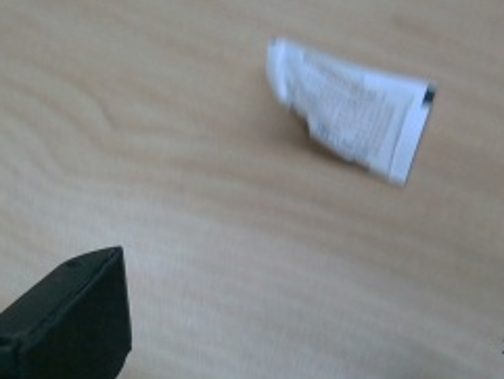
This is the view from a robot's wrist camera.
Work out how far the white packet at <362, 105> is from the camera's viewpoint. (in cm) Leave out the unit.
16.8
